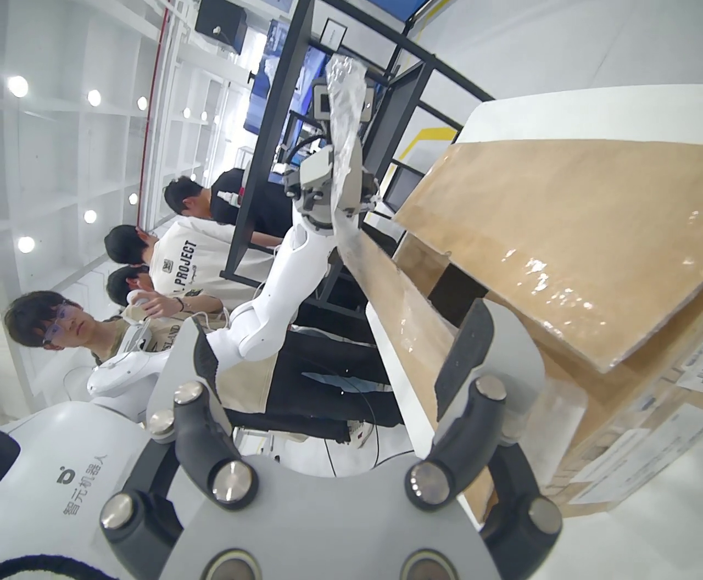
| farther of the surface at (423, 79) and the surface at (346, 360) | surface at (346, 360) |
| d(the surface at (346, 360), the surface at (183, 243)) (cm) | 83.4 |
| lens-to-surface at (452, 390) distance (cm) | 8.3 |
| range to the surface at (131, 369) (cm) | 49.2 |
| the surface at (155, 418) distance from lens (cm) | 7.6 |
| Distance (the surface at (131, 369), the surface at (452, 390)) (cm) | 60.6 |
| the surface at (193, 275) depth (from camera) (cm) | 110.1 |
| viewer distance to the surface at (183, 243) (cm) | 109.1 |
